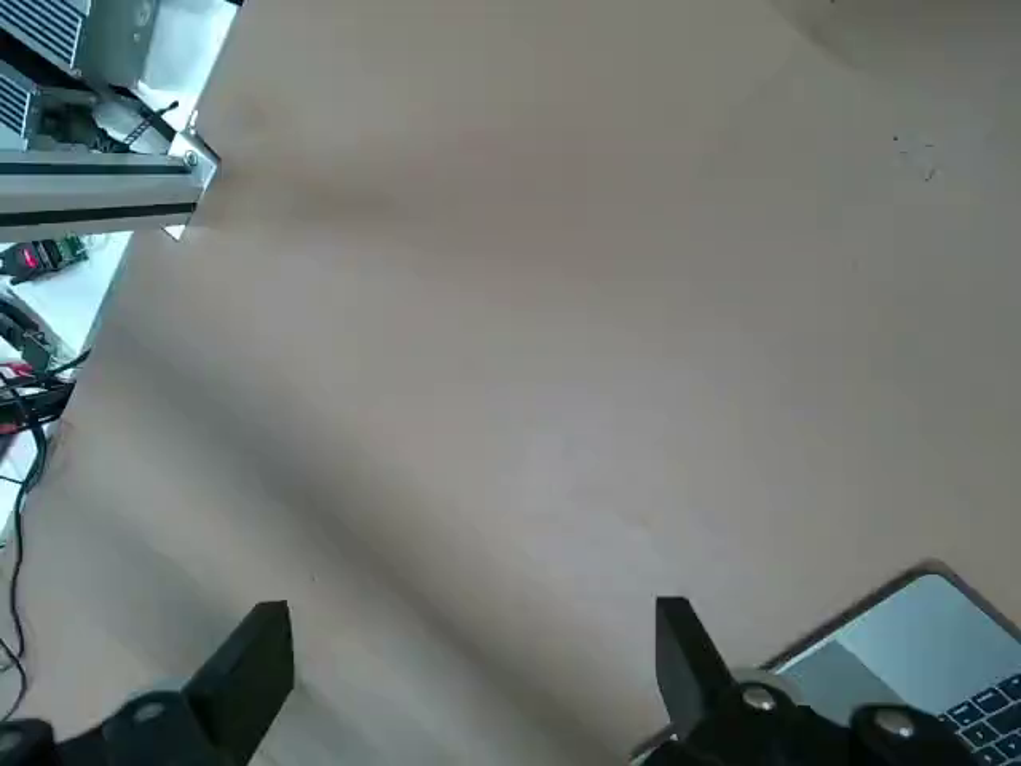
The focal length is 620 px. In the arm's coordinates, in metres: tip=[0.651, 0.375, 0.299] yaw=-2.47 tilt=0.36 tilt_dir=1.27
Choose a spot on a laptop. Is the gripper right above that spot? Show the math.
Laptop: at (922, 647)
Spot straight below the gripper: (629, 337)
Error right in the picture ≈ 0.211 m
Error up in the picture ≈ -0.205 m
Picture right, in the arm's axes = (cos(yaw), sin(yaw)) = (cos(-2.47), sin(-2.47)) = (-0.783, -0.622)
Picture up, in the arm's axes = (-sin(yaw), cos(yaw)) = (0.622, -0.783)
Move = error right × picture right + error up × picture up = 0.211 × (-0.783, -0.622) + (-0.205) × (0.622, -0.783) = (-0.293, 0.029) m
Goal = tip + move = (0.651, 0.375) + (-0.293, 0.029) = (0.358, 0.404) m
Length of the move = √((-0.293)² + 0.029²) = 0.294 m
Lined up (within 0.02 m)? 0.294 ≥ 0.02, so no
